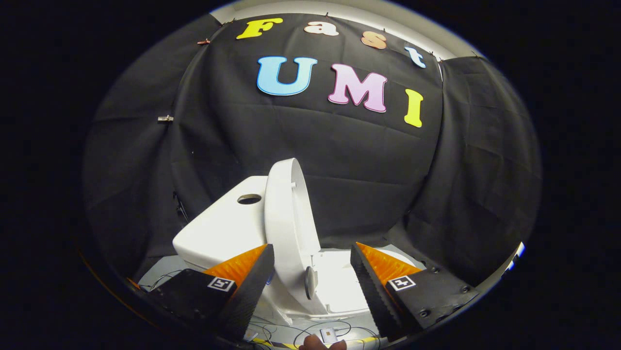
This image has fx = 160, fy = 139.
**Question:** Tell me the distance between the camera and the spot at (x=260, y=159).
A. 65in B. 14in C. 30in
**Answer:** C. 30in

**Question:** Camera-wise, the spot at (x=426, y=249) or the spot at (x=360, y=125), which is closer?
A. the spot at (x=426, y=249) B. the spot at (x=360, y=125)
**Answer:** B. the spot at (x=360, y=125)

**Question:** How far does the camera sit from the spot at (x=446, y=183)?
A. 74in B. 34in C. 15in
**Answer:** B. 34in

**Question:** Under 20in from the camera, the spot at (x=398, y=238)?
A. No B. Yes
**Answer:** A. No

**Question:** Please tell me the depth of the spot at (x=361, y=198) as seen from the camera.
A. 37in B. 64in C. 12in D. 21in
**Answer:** A. 37in

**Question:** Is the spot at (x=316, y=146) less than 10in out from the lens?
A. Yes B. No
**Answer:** B. No

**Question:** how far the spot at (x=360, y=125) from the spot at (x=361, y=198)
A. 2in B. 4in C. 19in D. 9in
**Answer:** C. 19in

